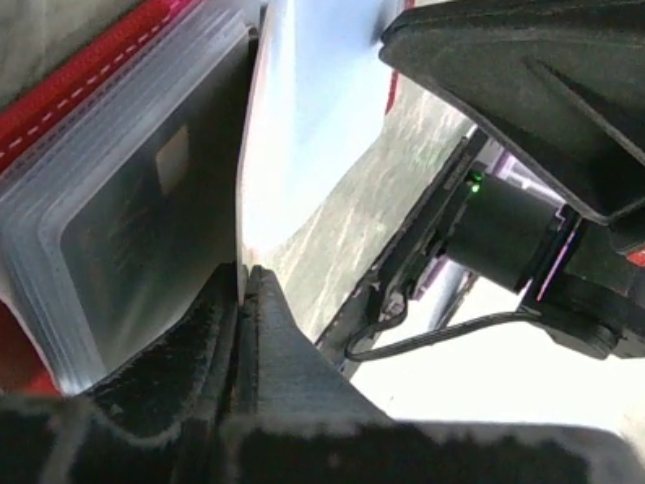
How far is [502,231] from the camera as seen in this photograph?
0.44 m

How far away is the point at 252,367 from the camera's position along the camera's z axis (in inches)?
3.55

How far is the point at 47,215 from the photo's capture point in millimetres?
96

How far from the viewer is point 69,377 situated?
0.12 meters

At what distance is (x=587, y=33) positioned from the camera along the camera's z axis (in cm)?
16.4

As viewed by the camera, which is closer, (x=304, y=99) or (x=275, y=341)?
(x=275, y=341)

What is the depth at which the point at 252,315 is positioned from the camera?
0.11m

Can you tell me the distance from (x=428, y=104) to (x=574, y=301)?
0.16 m

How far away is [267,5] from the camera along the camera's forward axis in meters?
0.14

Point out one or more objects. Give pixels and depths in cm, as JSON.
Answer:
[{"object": "dark card", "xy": [134, 202], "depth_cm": 11.4}]

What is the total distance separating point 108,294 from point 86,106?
0.03 meters

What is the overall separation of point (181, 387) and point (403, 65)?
12.7 cm

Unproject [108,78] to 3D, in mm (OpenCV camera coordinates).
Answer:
(-34, -26, 107)

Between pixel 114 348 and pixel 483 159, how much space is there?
37.4 cm

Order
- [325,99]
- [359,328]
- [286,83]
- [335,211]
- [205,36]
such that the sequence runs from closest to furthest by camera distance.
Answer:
[205,36] < [286,83] < [325,99] < [335,211] < [359,328]

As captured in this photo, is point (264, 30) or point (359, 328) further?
point (359, 328)

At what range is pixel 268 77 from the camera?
14.4 cm

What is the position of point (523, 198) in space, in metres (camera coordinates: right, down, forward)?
(0.124, -0.027, 0.444)
